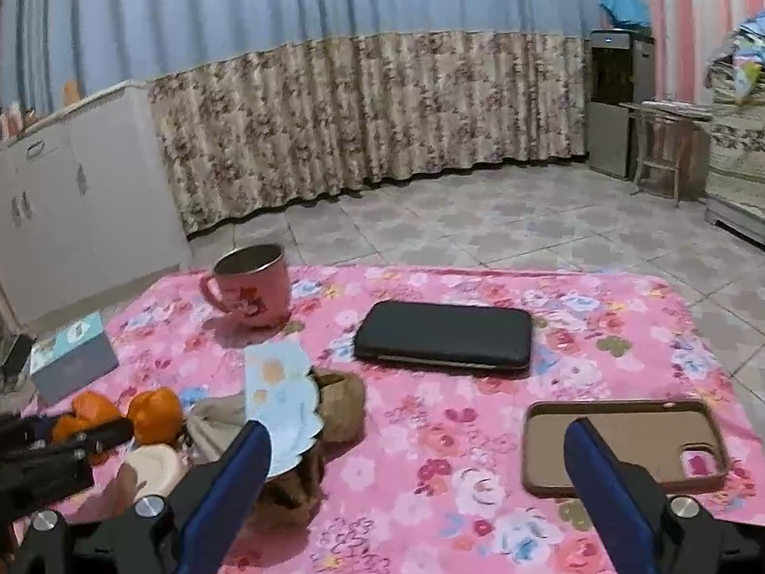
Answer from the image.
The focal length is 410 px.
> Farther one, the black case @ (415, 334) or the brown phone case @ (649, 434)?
The black case
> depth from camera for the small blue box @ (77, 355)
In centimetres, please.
Roughly 33.0 cm
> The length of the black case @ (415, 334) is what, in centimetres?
Roughly 15.3 cm
